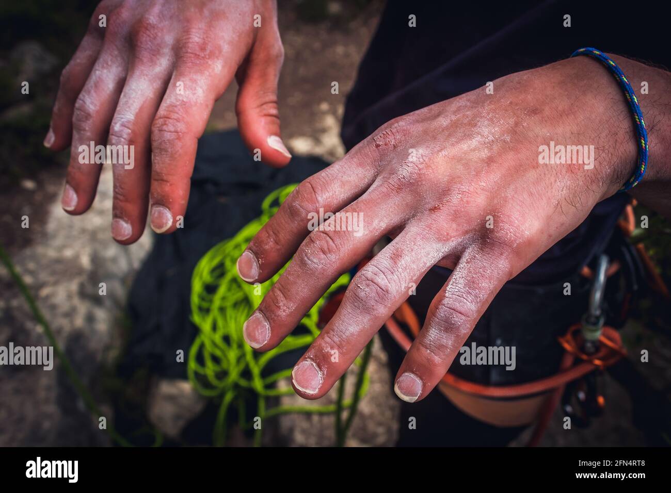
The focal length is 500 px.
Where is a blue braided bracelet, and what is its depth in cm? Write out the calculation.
Location: (634, 111)
Opposite edges: (604, 53), (644, 174)
Size in pixels = sqrt((644 - 604)^2 + (174 - 53)^2) = 127 px
True size ≈ 5.5 cm
Depth = focal length * true size / size in pixels = 500 * 5.5 / 127 = 21.7 cm
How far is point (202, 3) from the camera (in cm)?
26.0
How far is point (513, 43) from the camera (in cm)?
26.3
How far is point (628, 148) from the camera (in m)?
0.216
